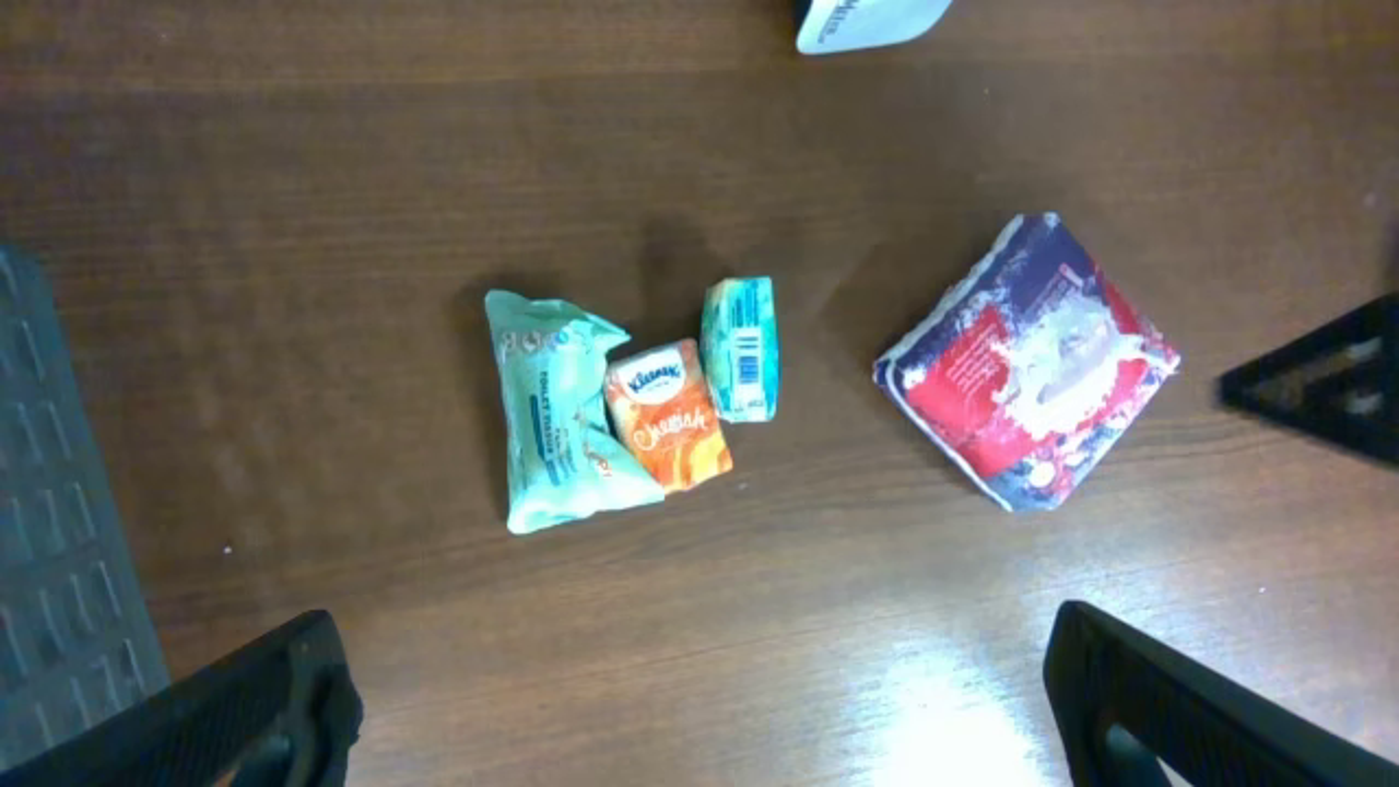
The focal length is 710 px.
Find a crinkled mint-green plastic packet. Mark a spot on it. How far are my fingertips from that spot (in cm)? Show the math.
Where the fingertips would meet: at (694, 646), depth ≈ 9.5 cm
Crinkled mint-green plastic packet: at (575, 473), depth ≈ 35.4 cm
Forward = object depth - fingertip depth = 35.4 - 9.5 = 25.9 cm
Right of the fingertips ≈ -6.2 cm
Down from the fingertips ≈ 0.5 cm
Total distance = √(forward² + right² + down²) = √(25.9² + (-6.2)² + 0.5²) = 26.6 cm
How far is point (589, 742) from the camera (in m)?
0.40
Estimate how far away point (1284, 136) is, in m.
0.49
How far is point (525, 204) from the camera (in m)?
0.39
